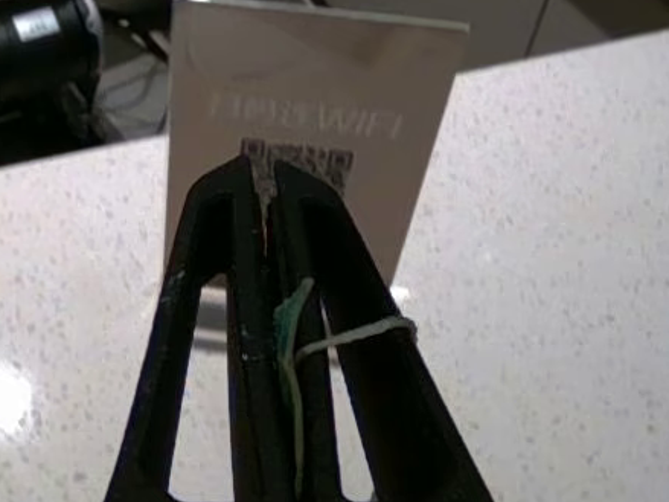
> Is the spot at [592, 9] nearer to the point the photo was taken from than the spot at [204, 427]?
No.
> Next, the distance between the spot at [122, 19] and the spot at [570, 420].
137.4 centimeters.
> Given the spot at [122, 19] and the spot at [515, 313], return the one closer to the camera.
The spot at [515, 313].
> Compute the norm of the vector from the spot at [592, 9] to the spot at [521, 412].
53.9 centimeters.
